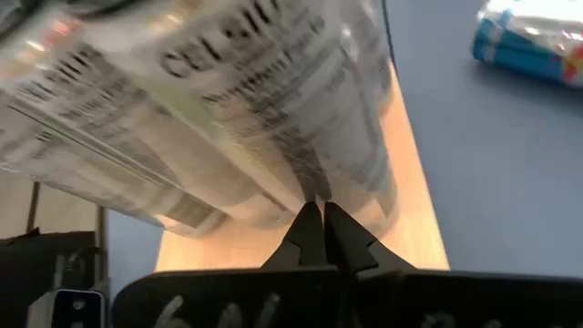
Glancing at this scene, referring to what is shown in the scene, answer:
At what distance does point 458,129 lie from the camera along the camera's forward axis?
0.715 ft

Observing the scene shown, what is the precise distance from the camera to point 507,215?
6.99 inches

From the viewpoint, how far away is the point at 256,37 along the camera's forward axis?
65mm

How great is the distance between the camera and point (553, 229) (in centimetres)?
16.5

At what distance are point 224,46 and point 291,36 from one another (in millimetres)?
15

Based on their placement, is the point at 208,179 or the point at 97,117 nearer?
the point at 97,117

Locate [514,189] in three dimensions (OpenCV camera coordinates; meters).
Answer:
(0.137, 0.015, 0.183)

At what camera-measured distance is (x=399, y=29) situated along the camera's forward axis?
0.969 feet

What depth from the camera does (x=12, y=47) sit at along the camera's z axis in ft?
0.23

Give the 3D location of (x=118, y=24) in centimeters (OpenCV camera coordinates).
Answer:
(-3.8, -3.0, 6.2)

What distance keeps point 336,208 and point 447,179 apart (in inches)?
5.53

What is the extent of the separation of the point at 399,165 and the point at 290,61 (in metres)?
0.13

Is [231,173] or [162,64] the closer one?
[162,64]

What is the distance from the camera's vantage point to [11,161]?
0.12 metres

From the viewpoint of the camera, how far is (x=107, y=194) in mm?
148

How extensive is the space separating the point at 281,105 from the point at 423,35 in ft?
0.84

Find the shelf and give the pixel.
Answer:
(274, 246)

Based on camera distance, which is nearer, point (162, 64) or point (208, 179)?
point (162, 64)
